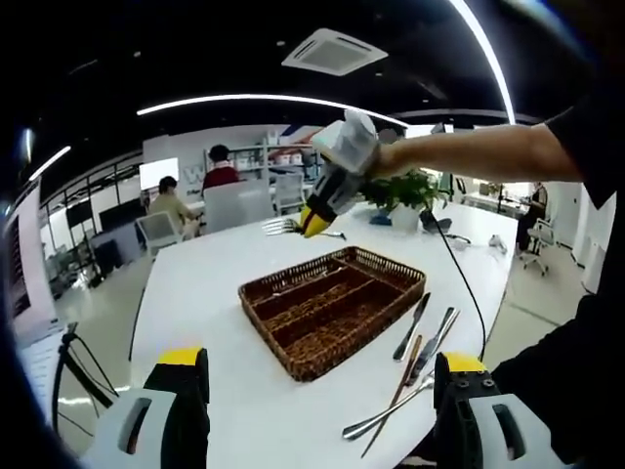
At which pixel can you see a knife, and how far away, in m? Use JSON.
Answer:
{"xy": [411, 327], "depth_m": 0.350}

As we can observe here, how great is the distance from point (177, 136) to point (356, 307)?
4.821 metres

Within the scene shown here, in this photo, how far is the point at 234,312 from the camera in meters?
0.418

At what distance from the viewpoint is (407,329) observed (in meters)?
0.348

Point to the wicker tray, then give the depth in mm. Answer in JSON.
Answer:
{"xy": [332, 308], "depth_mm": 378}

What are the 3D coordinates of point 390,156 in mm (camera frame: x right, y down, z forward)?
(98, -143, 271)

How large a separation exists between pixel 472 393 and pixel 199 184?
4.742 m

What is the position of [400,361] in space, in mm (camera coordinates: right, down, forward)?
(123, 172, 282)

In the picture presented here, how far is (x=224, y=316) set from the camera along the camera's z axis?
403mm

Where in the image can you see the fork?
(279, 226)

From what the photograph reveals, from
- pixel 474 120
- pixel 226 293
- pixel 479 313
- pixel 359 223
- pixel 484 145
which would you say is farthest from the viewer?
pixel 474 120

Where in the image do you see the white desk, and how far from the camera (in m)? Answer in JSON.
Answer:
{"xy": [225, 283], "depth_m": 0.532}

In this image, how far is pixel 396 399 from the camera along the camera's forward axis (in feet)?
0.722

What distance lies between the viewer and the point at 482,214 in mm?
1254

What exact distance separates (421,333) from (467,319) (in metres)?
0.122

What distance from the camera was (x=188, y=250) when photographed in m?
0.798

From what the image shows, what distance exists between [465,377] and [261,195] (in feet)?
4.364

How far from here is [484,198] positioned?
241.6 centimetres

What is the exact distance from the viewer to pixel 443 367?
80mm

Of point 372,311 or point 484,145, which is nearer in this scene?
point 484,145

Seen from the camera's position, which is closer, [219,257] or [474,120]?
[219,257]
